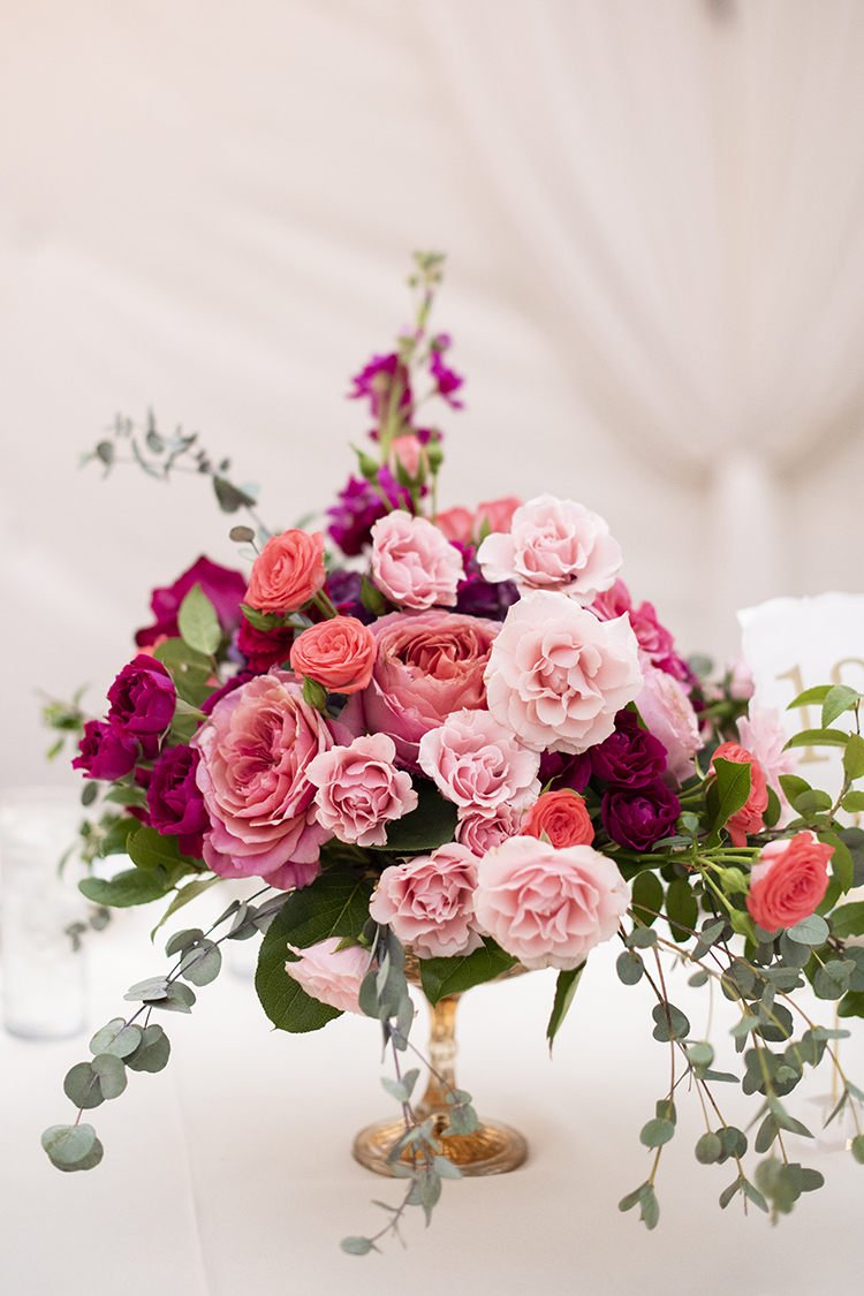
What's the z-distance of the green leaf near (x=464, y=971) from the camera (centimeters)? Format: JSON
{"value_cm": 69.2}

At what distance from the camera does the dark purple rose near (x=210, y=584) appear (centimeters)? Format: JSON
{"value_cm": 86.7}

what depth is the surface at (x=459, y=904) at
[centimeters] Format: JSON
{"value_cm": 66.8}

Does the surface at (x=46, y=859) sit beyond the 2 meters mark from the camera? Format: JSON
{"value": false}

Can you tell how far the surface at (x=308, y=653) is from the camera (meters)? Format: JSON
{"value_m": 0.691}

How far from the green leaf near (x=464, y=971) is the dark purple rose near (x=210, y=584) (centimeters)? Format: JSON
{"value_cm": 26.9}

